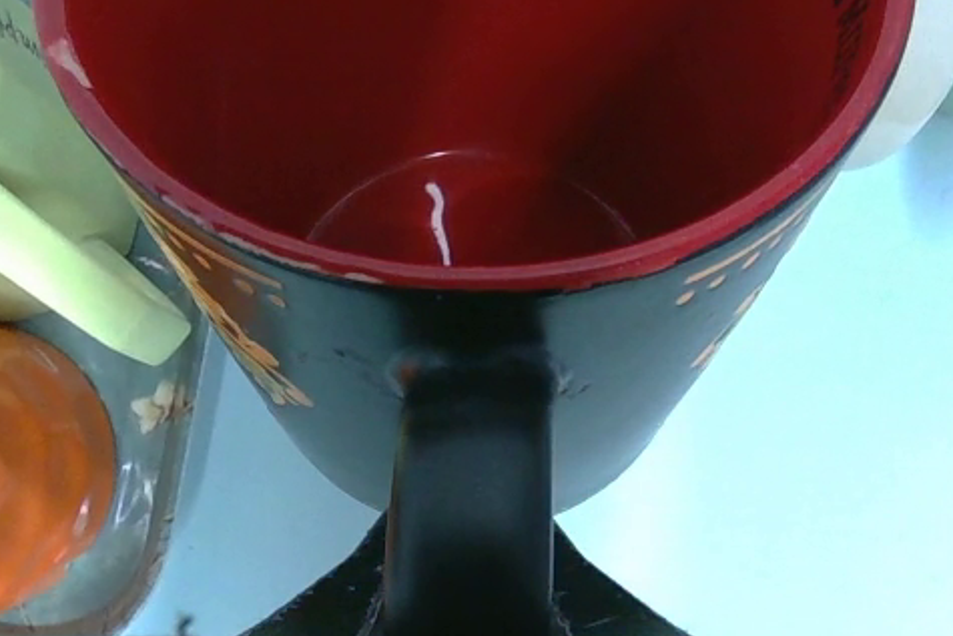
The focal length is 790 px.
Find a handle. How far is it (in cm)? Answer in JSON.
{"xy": [85, 281], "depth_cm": 17.5}
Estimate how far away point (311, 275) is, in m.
0.073
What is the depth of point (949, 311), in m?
0.247
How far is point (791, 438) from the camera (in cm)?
24.5
